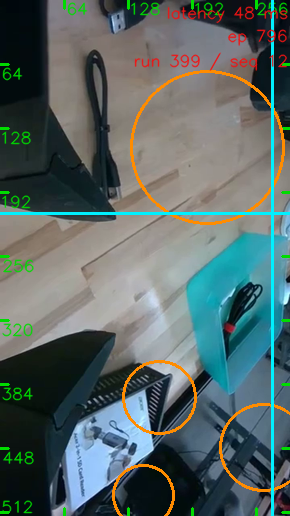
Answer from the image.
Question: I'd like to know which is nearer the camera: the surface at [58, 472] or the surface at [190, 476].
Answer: the surface at [58, 472]

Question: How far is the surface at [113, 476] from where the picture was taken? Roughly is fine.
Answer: 12 inches

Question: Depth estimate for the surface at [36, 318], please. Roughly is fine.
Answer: 10 inches

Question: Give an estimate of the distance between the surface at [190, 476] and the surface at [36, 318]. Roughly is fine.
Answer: 108 inches

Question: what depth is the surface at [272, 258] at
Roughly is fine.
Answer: 18 inches

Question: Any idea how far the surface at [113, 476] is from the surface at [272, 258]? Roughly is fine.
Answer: 15 inches

